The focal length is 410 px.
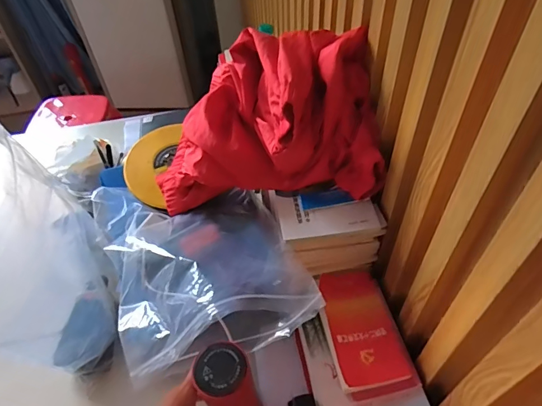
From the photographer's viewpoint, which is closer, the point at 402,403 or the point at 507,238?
the point at 507,238

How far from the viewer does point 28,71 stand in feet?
7.88

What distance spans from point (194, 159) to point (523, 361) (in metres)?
0.49

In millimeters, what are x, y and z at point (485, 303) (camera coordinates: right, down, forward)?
(211, 99, 404)

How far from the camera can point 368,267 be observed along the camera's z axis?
2.270ft

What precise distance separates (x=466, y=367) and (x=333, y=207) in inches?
10.71

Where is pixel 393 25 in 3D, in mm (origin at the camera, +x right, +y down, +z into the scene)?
(145, -210, 486)

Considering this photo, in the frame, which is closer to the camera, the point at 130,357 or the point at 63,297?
the point at 130,357

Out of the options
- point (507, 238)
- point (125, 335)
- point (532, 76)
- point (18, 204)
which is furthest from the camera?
point (125, 335)

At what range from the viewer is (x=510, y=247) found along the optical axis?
0.35 m

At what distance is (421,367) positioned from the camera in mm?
594

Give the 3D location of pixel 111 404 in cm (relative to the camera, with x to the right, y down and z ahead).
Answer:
(-26.2, 33.1, 67.4)

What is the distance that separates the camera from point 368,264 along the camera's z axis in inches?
27.14

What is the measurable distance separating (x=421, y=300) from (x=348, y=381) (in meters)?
0.15

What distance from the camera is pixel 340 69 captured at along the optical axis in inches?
22.36

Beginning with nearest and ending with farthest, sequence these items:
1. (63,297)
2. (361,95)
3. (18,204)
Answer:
(18,204) → (361,95) → (63,297)

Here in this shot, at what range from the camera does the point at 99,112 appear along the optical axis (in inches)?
65.36

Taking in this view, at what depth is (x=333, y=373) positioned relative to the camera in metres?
0.60

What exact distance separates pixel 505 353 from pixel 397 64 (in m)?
0.34

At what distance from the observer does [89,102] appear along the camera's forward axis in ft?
5.60

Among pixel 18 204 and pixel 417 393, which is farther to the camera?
pixel 417 393

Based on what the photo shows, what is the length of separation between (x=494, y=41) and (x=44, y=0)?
2.60 metres

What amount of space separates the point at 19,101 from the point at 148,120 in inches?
75.69
